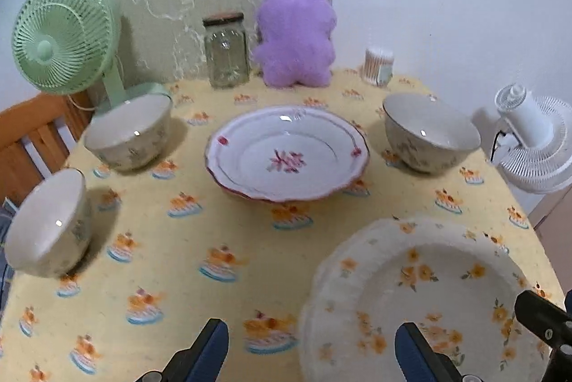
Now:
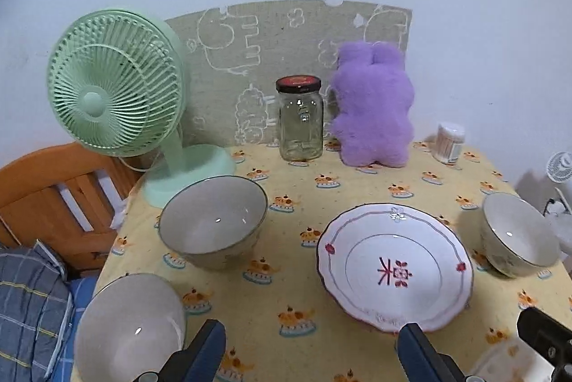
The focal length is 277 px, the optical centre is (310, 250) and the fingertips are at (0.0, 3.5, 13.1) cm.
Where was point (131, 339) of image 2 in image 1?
[53, 230]
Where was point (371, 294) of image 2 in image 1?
[257, 177]
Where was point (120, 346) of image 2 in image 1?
[44, 236]
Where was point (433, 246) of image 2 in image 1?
[331, 139]
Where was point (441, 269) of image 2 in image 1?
[337, 157]
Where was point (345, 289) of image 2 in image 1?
[229, 171]
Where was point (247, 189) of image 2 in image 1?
[160, 102]
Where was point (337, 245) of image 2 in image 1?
[233, 139]
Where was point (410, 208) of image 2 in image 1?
[311, 108]
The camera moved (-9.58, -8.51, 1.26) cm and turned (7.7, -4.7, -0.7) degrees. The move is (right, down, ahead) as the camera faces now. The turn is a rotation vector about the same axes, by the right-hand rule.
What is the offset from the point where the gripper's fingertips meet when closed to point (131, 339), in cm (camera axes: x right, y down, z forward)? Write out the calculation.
Match in image 1: (53, 230)
Lens distortion: too large to triangulate
Depth by eye ≈ 23.0 cm
Right of the camera ≈ -18.3 cm
Down from the camera ≈ 9.1 cm
Offset = (right, down, depth) - fingertips = (-18.3, 9.1, 23.0) - (0.0, 3.5, 13.1) = (-18.3, 5.6, 9.9) cm
Is that point where the fingertips would close? no
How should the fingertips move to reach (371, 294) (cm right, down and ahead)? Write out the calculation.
Match in image 1: (257, 177)
Lens distortion: small
Without the rotation = (257, 177) rotated by (-7.7, 4.7, 0.7) degrees = (282, 216)
Shift in x = 282 - 371 = -89 px
Pixels from centre = 282 - 310 = -28 px
Depth = (focal length · move right - pixels from centre · move ahead) / shift = (277 · (-9.58) - (-28) · 1.26) / (-89) = (-2653.66 - (-35.28)) / (-89) = -2618.38 / (-89) = 29.4 cm
Right of the camera ≈ 6.6 cm
Down from the camera ≈ 4.8 cm
Offset = (right, down, depth) - fingertips = (6.6, 4.8, 29.4) - (0.0, 3.5, 13.1) = (6.6, 1.3, 16.3) cm
Is that point where the fingertips would close? no
